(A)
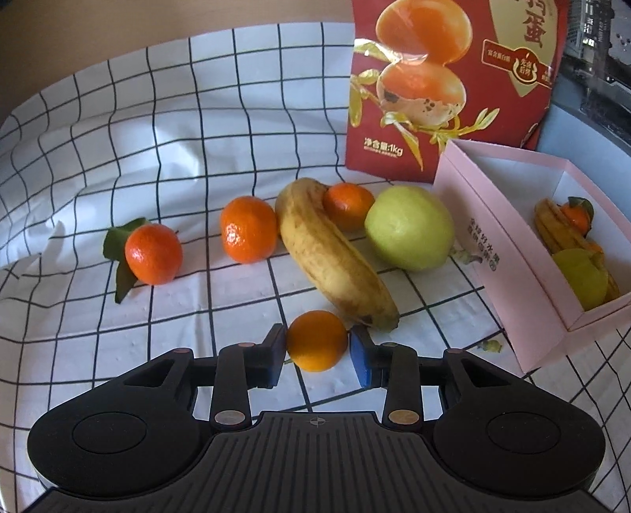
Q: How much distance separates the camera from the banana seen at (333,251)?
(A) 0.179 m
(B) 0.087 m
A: (A)
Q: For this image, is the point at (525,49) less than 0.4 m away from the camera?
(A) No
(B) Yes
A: (B)
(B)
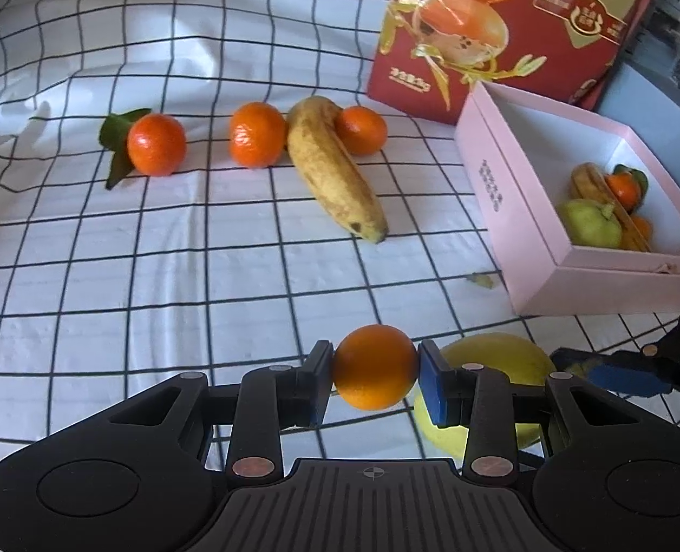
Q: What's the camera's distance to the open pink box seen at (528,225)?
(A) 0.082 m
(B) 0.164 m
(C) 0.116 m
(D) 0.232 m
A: (D)
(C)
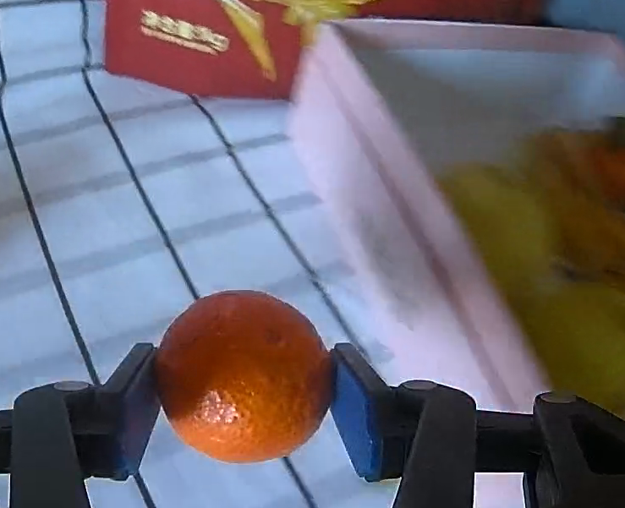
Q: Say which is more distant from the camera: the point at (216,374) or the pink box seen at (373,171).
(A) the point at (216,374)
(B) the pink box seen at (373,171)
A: (B)
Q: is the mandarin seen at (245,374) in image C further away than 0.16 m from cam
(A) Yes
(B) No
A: (B)
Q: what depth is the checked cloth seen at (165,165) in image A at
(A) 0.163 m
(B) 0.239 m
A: (B)
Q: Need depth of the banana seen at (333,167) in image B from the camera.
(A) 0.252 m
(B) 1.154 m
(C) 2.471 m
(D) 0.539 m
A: (A)
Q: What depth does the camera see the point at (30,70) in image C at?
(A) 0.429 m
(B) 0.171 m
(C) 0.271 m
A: (C)
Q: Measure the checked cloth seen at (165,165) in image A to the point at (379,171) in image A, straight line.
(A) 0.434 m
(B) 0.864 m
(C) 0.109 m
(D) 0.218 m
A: (D)
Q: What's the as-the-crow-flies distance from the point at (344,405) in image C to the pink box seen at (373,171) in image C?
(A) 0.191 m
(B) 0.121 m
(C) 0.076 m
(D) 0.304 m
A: (B)
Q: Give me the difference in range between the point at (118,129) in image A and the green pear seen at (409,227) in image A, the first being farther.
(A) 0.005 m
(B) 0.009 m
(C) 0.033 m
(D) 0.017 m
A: (C)
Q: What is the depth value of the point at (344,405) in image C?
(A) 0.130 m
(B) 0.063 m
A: (A)
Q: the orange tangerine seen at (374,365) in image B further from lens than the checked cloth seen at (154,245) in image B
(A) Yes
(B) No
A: (B)
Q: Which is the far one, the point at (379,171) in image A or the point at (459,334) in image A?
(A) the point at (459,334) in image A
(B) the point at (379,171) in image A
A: (B)
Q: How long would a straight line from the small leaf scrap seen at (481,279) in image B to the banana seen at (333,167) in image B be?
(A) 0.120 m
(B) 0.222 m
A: (A)
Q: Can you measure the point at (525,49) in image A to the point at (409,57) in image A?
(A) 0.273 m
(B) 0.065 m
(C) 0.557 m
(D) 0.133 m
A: (D)
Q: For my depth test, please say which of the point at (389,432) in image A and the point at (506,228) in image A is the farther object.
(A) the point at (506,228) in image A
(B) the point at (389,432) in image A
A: (A)
